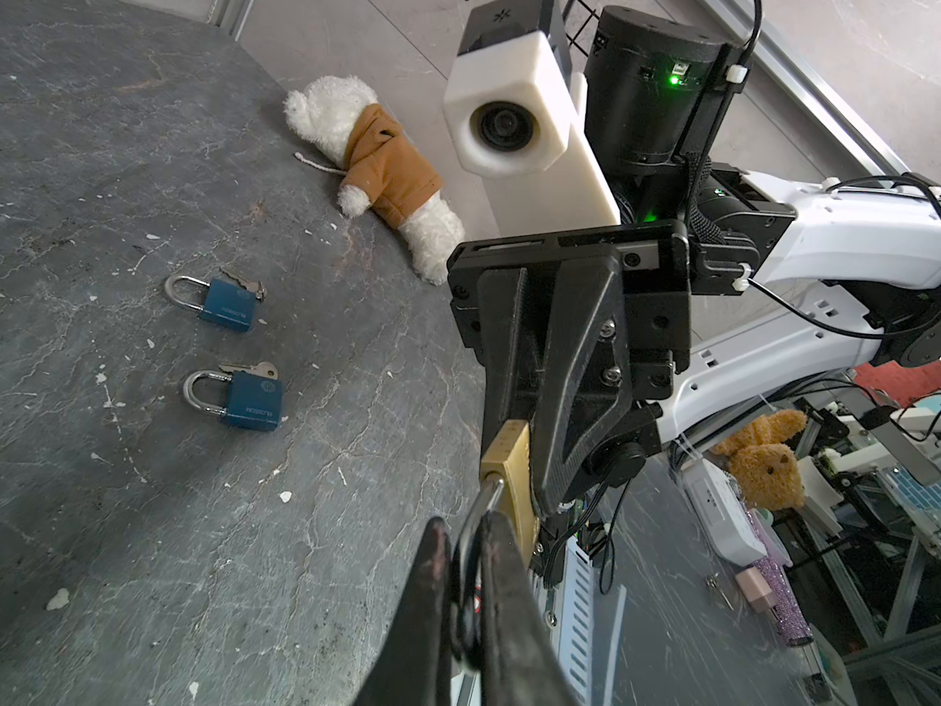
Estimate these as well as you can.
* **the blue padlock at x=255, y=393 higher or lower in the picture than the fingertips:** higher
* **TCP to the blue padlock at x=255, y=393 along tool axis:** 19 centimeters
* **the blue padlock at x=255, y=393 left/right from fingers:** left by 15 centimeters
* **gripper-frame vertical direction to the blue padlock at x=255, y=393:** down
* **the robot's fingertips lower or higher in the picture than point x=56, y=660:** higher
